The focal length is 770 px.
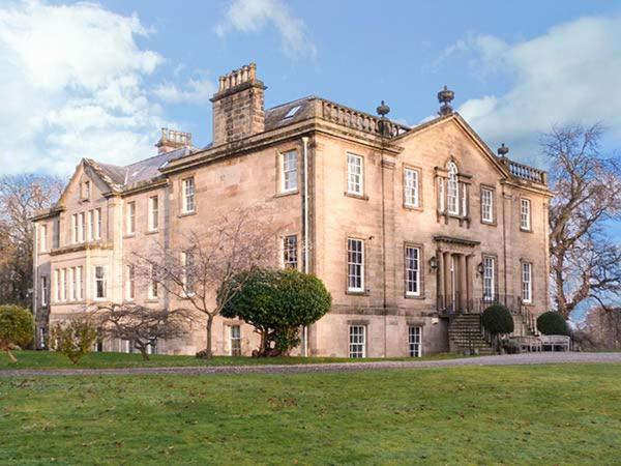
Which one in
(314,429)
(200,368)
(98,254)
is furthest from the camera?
(98,254)

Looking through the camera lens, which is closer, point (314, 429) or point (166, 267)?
point (314, 429)

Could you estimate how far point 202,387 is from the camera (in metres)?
14.0

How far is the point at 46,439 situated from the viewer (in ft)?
32.1

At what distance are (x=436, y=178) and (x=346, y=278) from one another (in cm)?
757

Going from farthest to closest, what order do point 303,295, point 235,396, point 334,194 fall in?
point 334,194, point 303,295, point 235,396

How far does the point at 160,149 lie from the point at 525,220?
22.6 m

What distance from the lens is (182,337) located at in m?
33.9

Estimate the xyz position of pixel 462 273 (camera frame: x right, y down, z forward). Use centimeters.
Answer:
(693, 187, 3531)

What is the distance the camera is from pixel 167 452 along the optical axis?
9438mm

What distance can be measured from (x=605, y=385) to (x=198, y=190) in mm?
22034

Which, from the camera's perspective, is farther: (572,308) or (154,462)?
(572,308)

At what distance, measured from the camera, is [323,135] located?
29219 millimetres

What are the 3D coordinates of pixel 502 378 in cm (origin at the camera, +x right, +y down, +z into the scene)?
(423, 320, 1702)

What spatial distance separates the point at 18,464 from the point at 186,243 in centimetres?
2660

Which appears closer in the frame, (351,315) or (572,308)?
(351,315)

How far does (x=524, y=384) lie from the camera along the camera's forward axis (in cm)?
1612

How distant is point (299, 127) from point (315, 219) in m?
3.60

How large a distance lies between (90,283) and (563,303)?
27927mm

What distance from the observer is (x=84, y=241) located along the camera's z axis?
144 ft

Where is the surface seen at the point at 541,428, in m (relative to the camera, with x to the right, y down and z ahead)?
(3.65, 3.08, 12.19)

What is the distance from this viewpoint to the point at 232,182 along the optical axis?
107ft

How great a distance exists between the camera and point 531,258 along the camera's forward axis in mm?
40375
